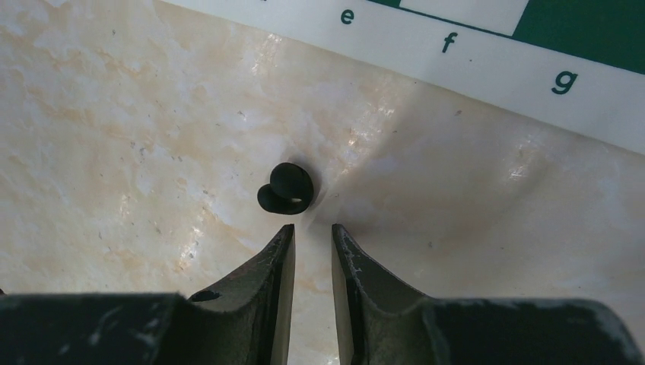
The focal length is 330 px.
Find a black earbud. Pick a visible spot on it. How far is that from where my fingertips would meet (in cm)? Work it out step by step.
Where the fingertips would meet: pixel (313, 230), depth ≈ 14.9 cm
Black earbud: pixel (285, 197), depth ≈ 14.4 cm
Forward = object depth − fingertip depth = 14.4 − 14.9 = -0.5 cm
Right of the fingertips ≈ -1.2 cm
Down from the fingertips ≈ -1.5 cm
Distance = √(forward² + right² + down²) = √((-0.5)² + (-1.2)² + (-1.5)²) = 2.0 cm
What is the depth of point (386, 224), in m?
0.141
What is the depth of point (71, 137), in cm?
20.6
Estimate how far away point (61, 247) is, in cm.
25.6
